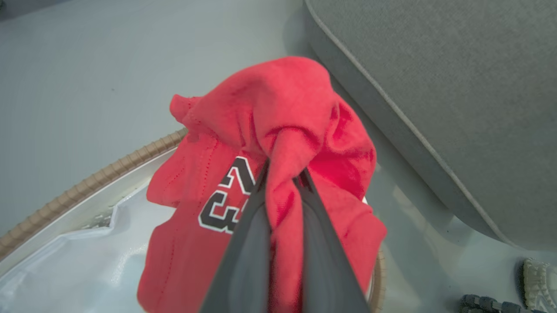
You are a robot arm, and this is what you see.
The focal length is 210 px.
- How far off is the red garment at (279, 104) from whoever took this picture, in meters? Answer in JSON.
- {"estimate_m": 0.080}
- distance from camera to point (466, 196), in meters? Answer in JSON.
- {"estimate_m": 0.313}
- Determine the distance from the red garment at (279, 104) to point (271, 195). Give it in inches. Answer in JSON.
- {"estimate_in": 1.3}
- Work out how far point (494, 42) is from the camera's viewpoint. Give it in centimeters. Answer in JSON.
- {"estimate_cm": 19.3}
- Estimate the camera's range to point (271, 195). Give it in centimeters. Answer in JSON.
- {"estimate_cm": 6.9}
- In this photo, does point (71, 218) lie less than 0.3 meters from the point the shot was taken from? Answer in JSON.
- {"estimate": true}
